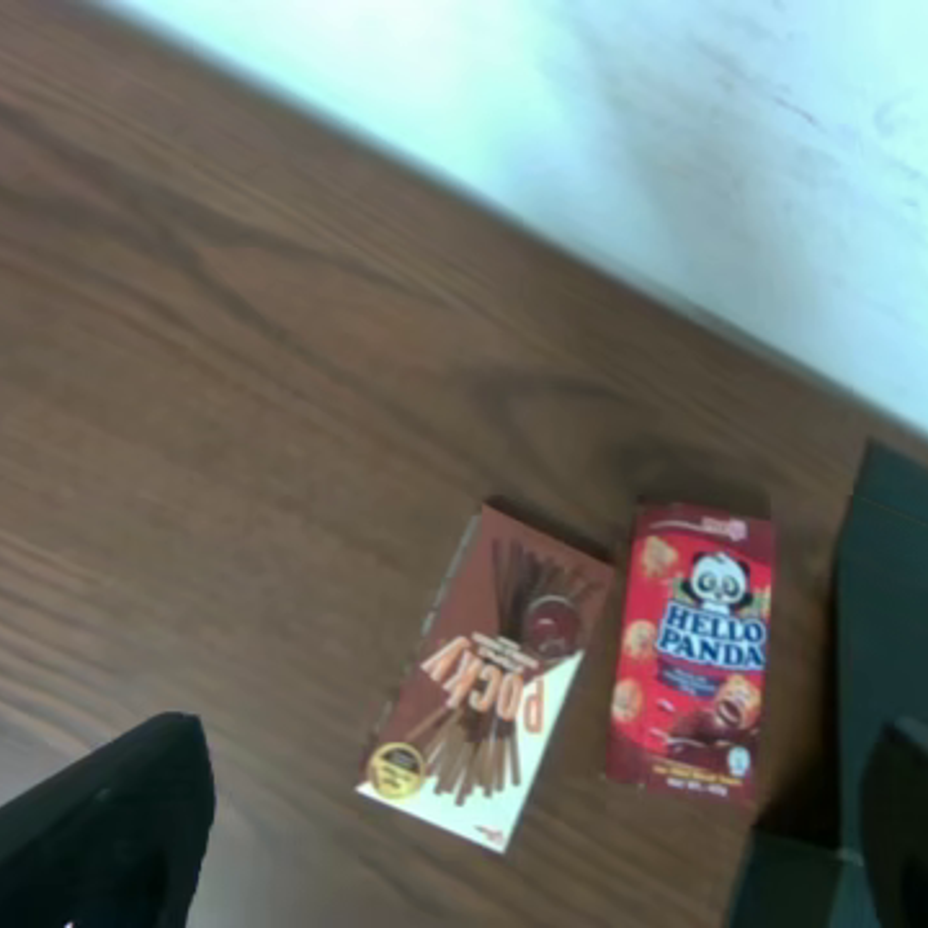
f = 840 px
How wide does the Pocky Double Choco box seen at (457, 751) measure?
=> 7.6 centimetres
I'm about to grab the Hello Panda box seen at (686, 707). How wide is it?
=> 7.2 centimetres
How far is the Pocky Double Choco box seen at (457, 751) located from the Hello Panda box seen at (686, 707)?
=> 11.3 centimetres
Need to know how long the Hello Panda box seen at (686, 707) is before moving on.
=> 14.0 centimetres
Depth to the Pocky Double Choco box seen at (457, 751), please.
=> 39.4 centimetres
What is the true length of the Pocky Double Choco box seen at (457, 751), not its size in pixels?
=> 14.7 centimetres
